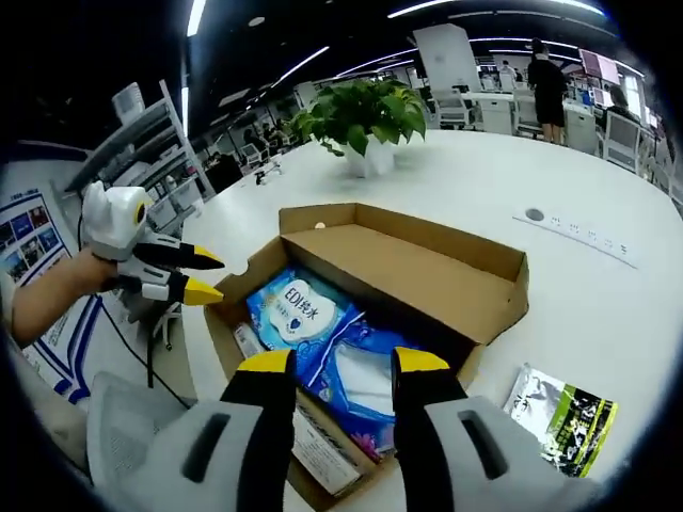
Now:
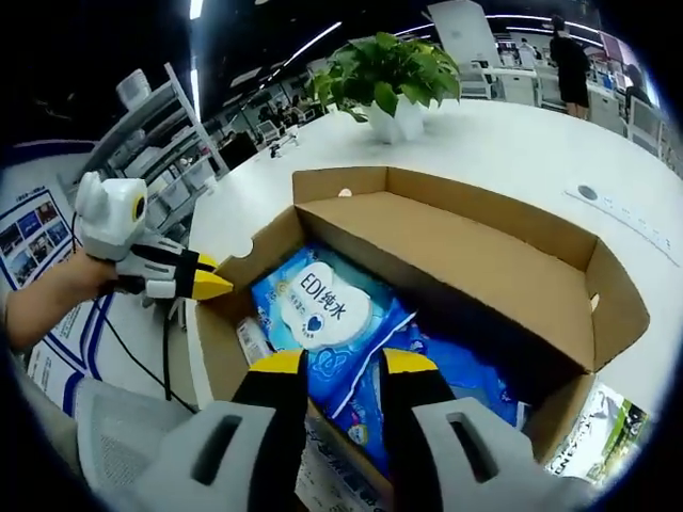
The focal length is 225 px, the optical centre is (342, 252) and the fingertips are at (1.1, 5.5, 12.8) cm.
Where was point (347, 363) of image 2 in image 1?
[318, 349]
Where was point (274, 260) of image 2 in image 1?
[264, 279]
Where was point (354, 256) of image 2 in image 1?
[325, 275]
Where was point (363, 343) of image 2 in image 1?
[330, 334]
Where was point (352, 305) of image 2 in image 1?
[322, 309]
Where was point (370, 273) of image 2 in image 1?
[336, 287]
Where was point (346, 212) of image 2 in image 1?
[320, 242]
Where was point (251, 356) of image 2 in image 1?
[246, 350]
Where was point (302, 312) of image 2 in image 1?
[286, 316]
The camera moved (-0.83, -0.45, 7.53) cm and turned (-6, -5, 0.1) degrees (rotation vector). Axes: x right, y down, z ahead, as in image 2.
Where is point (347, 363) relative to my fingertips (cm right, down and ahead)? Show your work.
Match in image 1: (318, 349)
Lens distortion: small
Corrected for the turn = (318, 349) rotated by (6, 5, -0.1) degrees = (338, 322)
Shift in y = 322 − 363 = -41 px
Pixels from centre = 322 − 252 = 70 px
Depth = (focal length × move down − pixels from centre × move ahead) ÷ shift = (225 × (-0.45) − 70 × 7.53) ÷ (-41) = (-101.25 − 527.1) ÷ (-41) = -628.35 ÷ (-41) = 15.3 cm
Right of the camera ≈ 0.4 cm
Down from the camera ≈ 8.3 cm
Offset = (right, down, depth) − fingertips = (0.4, 8.3, 15.3) − (1.1, 5.5, 12.8) = (-0.7, 2.8, 2.5) cm
Between the fingers? no
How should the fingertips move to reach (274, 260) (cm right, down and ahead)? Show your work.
Match in image 1: (264, 279)
Lens distortion: too large to triangulate
Depth ≈ 25.6 cm
Right of the camera ≈ -7.9 cm
Down from the camera ≈ 1.0 cm
Offset = (right, down, depth) − fingertips = (-7.9, 1.0, 25.6) − (1.1, 5.5, 12.8) = (-9.0, -4.5, 12.8) cm
Between the fingers? no
